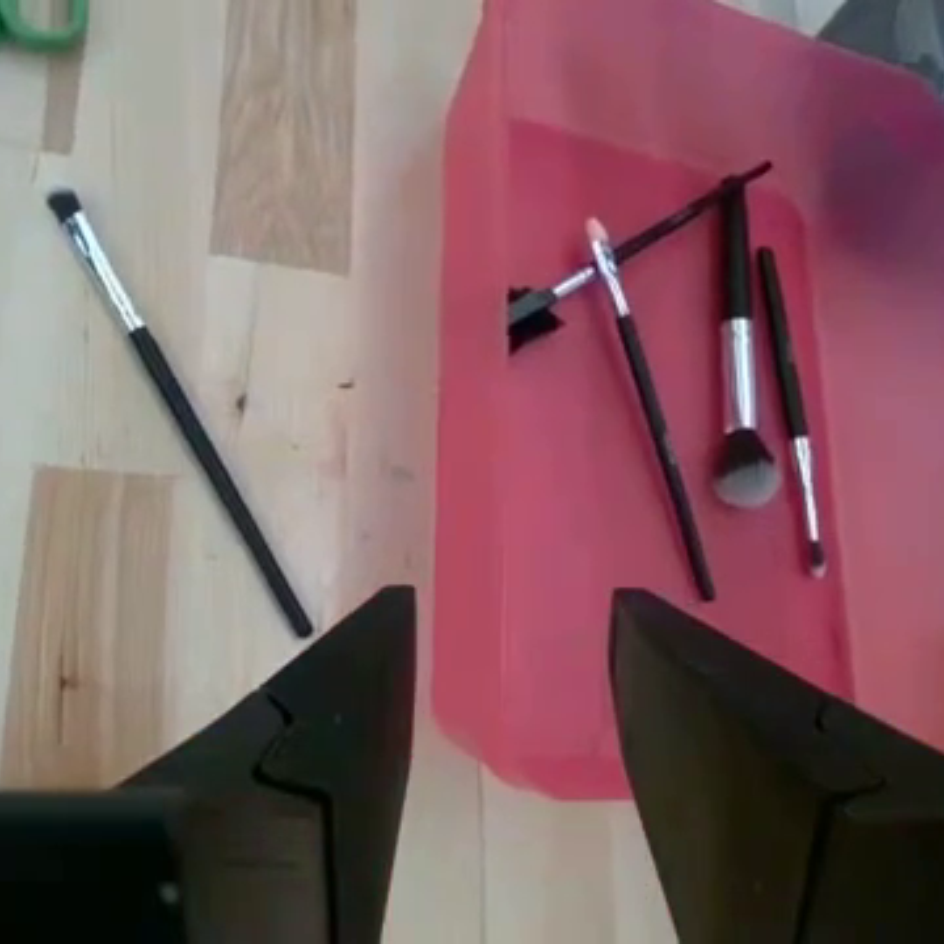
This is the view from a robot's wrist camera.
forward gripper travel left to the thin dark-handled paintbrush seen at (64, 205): 17.1 cm
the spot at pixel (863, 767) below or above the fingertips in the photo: Below
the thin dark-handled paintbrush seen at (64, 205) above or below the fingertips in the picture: Above
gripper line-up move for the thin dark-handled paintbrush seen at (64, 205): Left 12.2 cm, up 4.2 cm
